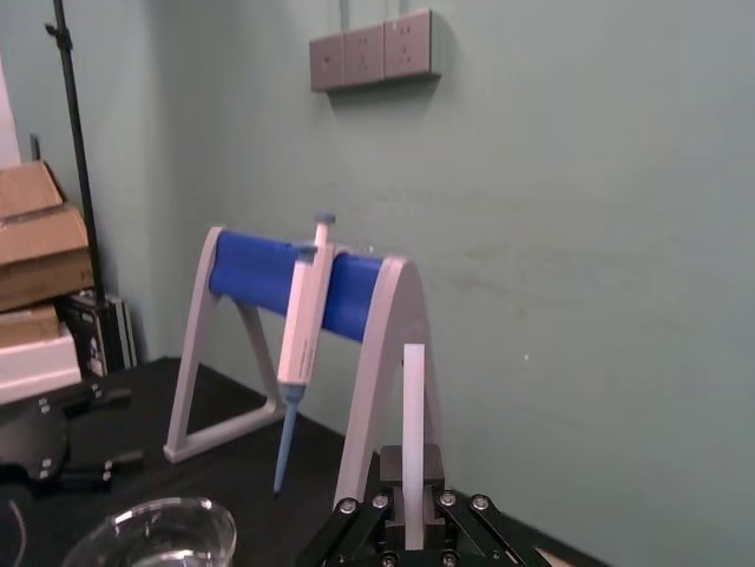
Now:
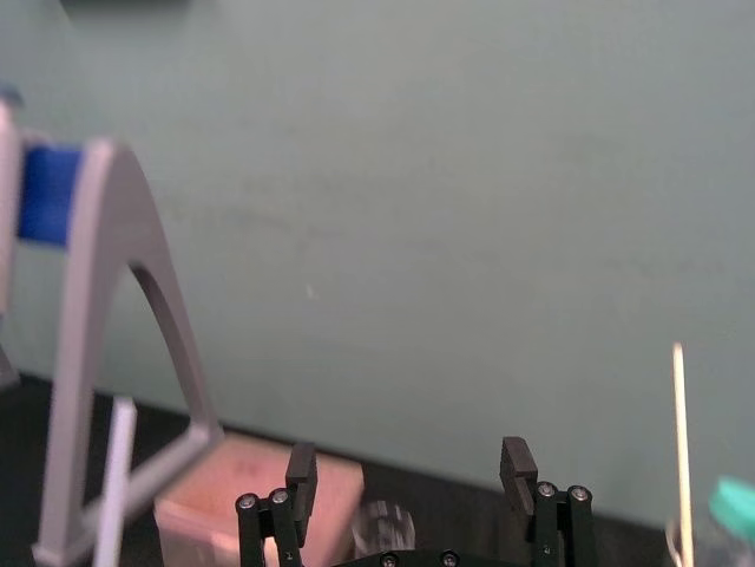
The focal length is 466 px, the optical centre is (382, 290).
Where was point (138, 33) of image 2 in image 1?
[385, 121]
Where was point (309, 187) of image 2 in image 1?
[533, 255]
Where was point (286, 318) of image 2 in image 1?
[499, 378]
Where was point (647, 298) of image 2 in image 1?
out of view
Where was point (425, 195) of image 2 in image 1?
[663, 270]
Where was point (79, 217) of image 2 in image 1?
[374, 320]
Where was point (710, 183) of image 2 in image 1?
out of view
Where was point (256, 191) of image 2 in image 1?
[479, 257]
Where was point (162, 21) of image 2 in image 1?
[405, 110]
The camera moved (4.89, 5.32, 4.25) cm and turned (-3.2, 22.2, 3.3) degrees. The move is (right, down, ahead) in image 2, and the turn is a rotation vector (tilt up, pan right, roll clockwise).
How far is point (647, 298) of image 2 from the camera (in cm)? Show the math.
Match in image 1: out of view, so can't triangulate
Depth ≈ 58.2 cm
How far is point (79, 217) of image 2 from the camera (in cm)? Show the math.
Match in image 1: (374, 320)
Lens distortion: small
Without the rotation = (374, 320) rotated by (3.2, -22.2, -3.3) degrees = (184, 301)
Shift in x = 184 - 79 = 105 px
Pixels from centre = 184 - 382 = -198 px
Depth = (focal length · move right - pixels from centre · move ahead) / shift = (466 · 4.89 - (-198) · 4.25) / 105 = (2278.74 - (-841.5)) / 105 = 3120.24 / 105 = 29.7 cm
